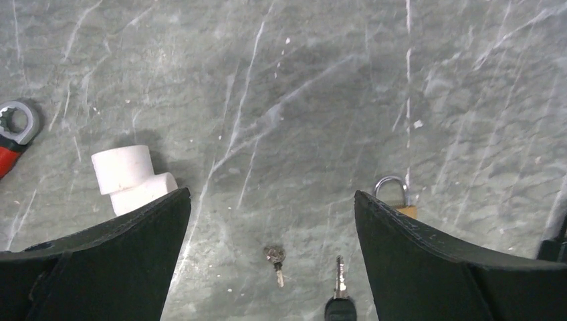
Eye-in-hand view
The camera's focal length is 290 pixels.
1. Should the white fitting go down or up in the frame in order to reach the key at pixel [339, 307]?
Down
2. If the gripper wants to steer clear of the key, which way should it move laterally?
Left
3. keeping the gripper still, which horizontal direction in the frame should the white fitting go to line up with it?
Right
